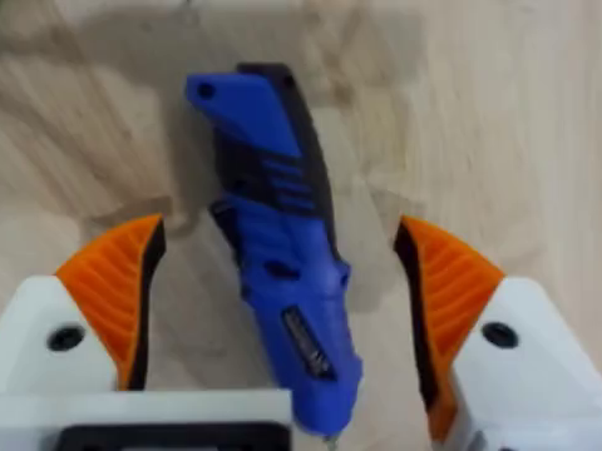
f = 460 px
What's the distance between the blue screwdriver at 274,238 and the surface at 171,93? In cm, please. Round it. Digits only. 8
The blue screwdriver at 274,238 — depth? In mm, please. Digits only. 201
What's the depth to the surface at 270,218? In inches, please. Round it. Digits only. 8
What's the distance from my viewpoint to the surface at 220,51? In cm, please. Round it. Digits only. 20
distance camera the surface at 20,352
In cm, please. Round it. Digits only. 13
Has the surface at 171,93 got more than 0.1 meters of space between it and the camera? yes
